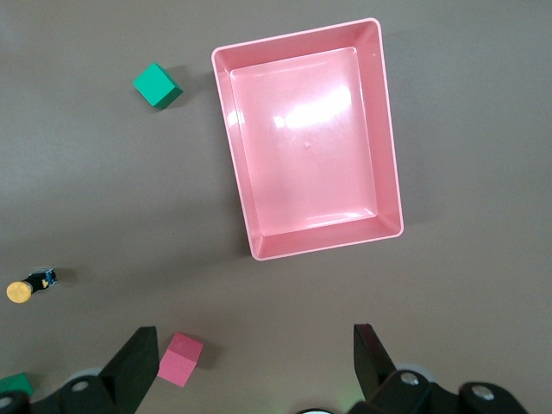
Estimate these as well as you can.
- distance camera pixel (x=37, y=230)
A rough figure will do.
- approx. 621 mm
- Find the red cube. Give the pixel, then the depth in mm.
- (x=178, y=359), 608 mm
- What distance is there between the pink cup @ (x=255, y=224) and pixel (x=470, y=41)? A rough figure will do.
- pink cup not found
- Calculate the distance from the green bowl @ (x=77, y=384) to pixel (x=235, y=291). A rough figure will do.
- not in frame
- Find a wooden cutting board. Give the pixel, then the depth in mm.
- not in view
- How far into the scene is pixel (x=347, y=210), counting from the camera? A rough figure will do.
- approx. 614 mm
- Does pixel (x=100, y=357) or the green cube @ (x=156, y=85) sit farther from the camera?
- pixel (x=100, y=357)
